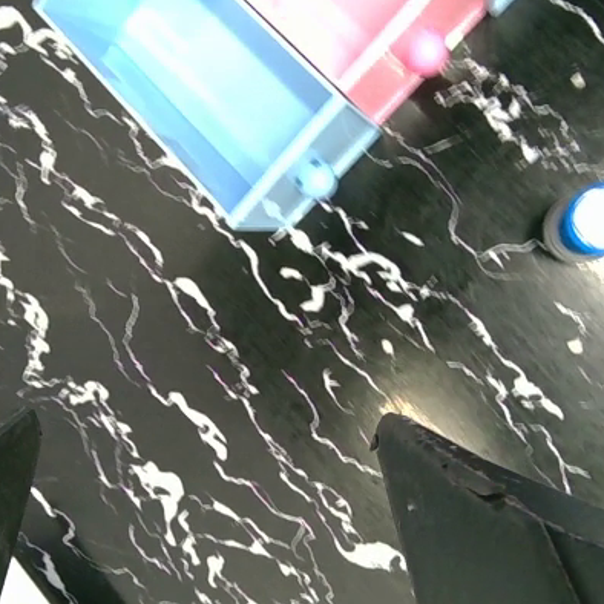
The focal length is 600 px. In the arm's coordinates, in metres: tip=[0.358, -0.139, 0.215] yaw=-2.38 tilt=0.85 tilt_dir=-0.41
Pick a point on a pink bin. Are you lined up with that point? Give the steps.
Pink bin: at (405, 14)
Spot straight below the gripper: (357, 343)
Offset right in the picture ≈ 0.029 m
Offset up in the picture ≈ 0.141 m
Picture right, in the arm's axes = (cos(yaw), sin(yaw)) = (cos(-2.38), sin(-2.38)) = (-0.724, -0.690)
Picture up, in the arm's axes = (-sin(yaw), cos(yaw)) = (0.690, -0.724)
Move = offset right · picture right + offset up · picture up = 0.029 · (-0.724, -0.690) + 0.141 · (0.690, -0.724) = (0.076, -0.122) m
New position = tip + move = (0.358, -0.139) + (0.076, -0.122) = (0.434, -0.261) m
Length of the move = √(0.076² + (-0.122)²) = 0.144 m
Lined up (within 0.02 m)? 0.144 ≥ 0.02, so no
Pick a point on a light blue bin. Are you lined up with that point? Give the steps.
Light blue bin: at (180, 51)
Spot straight below the gripper: (357, 343)
Offset right in the picture ≈ -0.108 m
Offset up in the picture ≈ 0.171 m
Picture right, in the arm's axes = (cos(yaw), sin(yaw)) = (cos(-2.38), sin(-2.38)) = (-0.724, -0.690)
Picture up, in the arm's axes = (-sin(yaw), cos(yaw)) = (0.690, -0.724)
Move = offset right · picture right + offset up · picture up = -0.108 · (-0.724, -0.690) + 0.171 · (0.690, -0.724) = (0.196, -0.049) m
New position = tip + move = (0.358, -0.139) + (0.196, -0.049) = (0.554, -0.188) m
Length of the move = √(0.196² + (-0.049)²) = 0.202 m
Lined up (within 0.02 m)? 0.202 ≥ 0.02, so no
